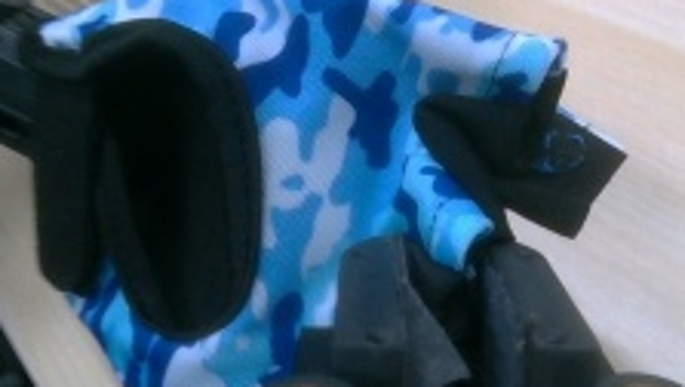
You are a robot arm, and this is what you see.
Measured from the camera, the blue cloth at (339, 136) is 0.102 metres away.
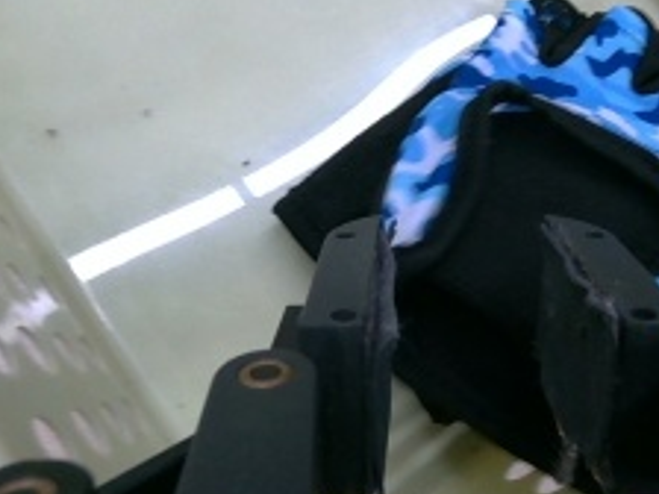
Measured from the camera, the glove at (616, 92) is 0.153 metres away.
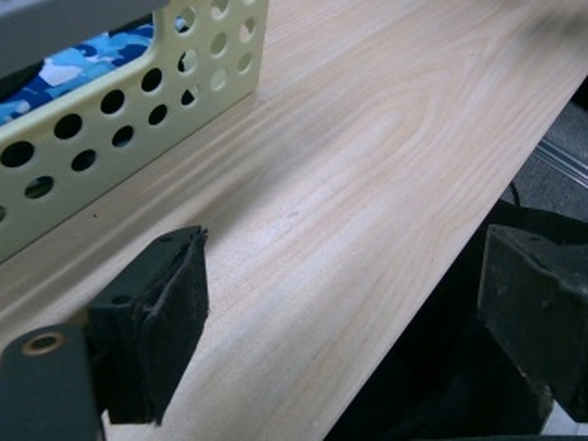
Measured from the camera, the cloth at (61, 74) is 0.124 metres away.
